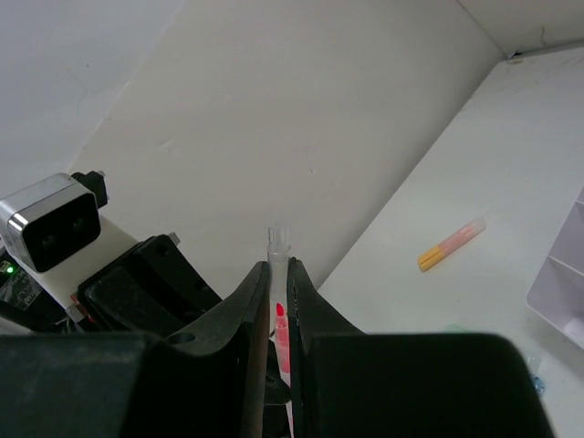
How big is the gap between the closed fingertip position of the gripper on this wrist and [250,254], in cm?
64.1

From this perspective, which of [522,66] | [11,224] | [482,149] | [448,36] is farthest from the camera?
[448,36]

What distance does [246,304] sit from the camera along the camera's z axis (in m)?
0.095

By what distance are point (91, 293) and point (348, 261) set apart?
2.068ft

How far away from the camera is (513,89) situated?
65.5 centimetres

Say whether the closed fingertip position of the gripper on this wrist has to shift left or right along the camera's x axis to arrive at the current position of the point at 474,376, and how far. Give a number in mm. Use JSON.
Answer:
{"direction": "right", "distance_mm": 21}

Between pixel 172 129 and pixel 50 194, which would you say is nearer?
pixel 50 194

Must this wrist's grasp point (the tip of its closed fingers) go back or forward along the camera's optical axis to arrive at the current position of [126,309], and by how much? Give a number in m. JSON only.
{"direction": "forward", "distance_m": 0.048}

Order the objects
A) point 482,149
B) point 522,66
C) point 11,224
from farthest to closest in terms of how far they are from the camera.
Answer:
point 522,66 → point 482,149 → point 11,224

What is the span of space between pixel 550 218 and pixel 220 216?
1.840ft

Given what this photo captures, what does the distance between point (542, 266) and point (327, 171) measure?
48.8 cm

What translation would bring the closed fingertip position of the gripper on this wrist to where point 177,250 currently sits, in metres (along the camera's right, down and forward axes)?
(-0.069, -0.001, 0.079)

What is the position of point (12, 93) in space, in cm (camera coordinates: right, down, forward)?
(-49.0, -22.3, 62.0)

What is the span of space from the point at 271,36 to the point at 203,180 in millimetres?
304

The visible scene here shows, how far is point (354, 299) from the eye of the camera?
68.5 centimetres

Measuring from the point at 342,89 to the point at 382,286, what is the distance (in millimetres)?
397

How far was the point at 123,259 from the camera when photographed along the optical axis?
8.37 inches

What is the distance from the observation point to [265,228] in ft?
2.540

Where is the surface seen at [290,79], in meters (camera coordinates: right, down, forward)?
(-0.006, -0.278, 0.704)

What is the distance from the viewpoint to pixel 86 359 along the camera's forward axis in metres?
0.032

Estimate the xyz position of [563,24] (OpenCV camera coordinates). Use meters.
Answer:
(0.458, -0.335, 0.606)

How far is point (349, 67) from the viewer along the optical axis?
722 mm

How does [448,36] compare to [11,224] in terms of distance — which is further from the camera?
[448,36]

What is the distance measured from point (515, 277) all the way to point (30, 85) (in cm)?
81.7

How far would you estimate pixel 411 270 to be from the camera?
1.978 feet

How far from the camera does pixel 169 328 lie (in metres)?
0.201

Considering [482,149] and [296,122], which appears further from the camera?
[296,122]
